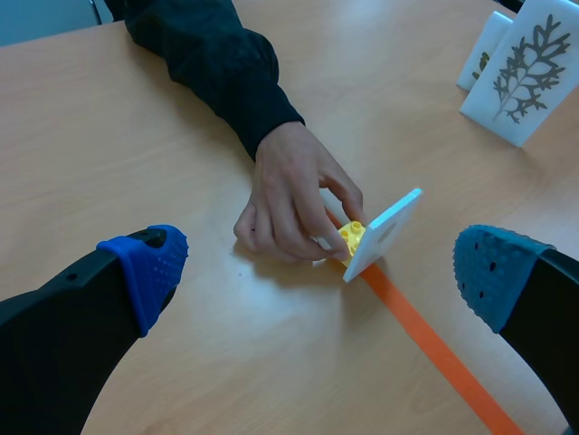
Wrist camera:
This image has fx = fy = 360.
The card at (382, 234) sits 27.0 centimeters from the camera.
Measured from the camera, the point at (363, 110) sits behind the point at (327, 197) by 7.7 centimeters.
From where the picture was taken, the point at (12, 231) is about 31.2 centimeters away.
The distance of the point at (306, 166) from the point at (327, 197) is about 7.7 centimeters.
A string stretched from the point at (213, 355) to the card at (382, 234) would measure 15.8 centimeters.
